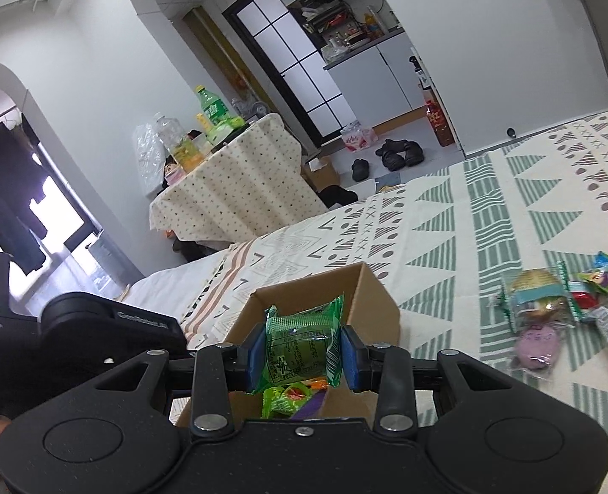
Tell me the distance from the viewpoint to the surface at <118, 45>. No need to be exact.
Looks like 1.37 m.
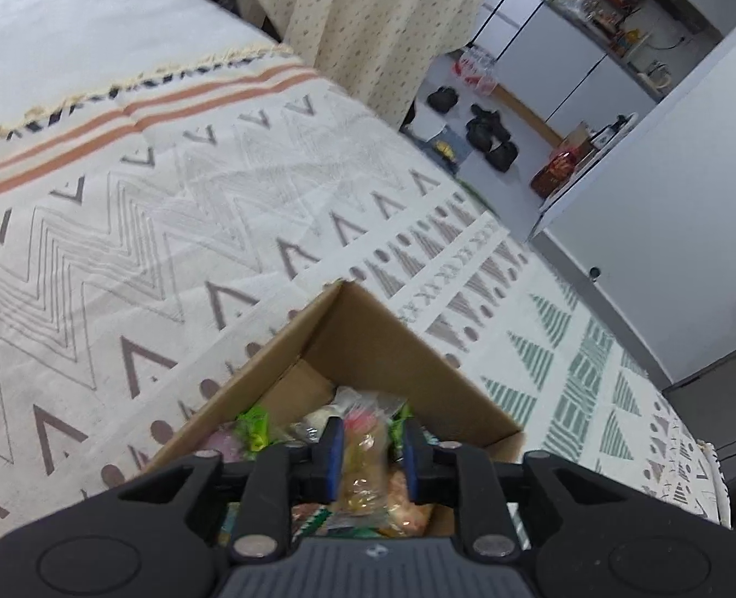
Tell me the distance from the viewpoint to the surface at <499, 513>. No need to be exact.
Looks like 0.07 m.
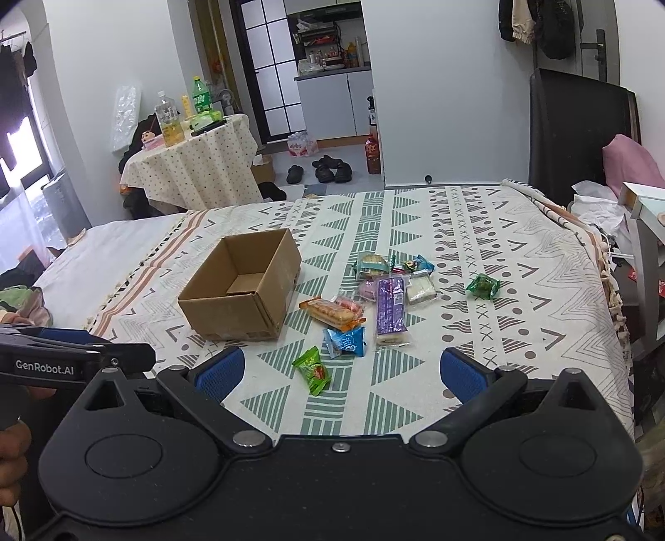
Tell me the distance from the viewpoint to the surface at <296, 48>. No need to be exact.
Looks like 2.62 m.
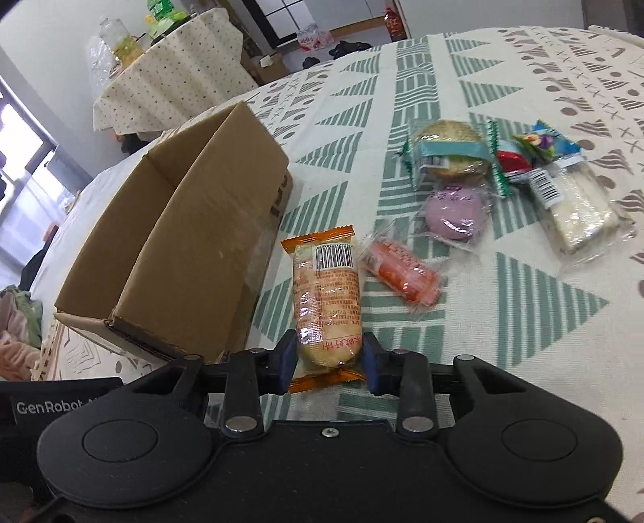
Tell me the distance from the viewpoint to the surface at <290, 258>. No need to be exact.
Looks like 0.23 m.
